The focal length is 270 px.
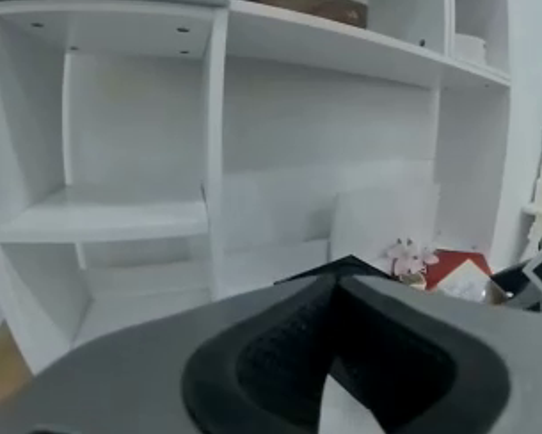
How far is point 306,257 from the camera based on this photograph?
70.3 cm

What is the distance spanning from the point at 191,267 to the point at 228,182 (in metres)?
0.202

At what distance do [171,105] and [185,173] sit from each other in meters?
0.142

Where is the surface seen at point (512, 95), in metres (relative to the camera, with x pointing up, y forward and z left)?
(0.289, 0.461, -0.621)

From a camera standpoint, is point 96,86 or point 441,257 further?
point 441,257

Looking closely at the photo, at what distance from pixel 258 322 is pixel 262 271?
1.972ft

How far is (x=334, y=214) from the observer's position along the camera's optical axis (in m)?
0.647

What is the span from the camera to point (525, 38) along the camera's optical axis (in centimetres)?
68.3

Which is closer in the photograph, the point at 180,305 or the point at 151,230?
the point at 151,230

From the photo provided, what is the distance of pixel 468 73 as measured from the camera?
0.413 metres

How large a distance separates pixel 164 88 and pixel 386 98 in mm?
575

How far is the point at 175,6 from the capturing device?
23.1cm

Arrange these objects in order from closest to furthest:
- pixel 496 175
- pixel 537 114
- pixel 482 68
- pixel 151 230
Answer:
1. pixel 151 230
2. pixel 482 68
3. pixel 496 175
4. pixel 537 114

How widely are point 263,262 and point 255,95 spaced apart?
1.299 feet

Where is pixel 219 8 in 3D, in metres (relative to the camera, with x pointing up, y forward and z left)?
(0.224, 0.243, 0.069)

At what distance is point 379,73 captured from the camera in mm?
553

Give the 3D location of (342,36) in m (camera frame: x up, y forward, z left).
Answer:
(0.251, 0.308, -0.091)

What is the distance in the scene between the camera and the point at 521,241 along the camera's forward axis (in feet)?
3.605

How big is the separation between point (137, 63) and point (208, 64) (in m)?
0.287

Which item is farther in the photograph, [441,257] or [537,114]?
[537,114]

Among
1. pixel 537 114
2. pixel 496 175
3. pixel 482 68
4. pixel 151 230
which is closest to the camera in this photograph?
pixel 151 230

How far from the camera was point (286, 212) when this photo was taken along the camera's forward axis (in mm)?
688

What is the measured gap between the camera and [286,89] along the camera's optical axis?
57.8 cm
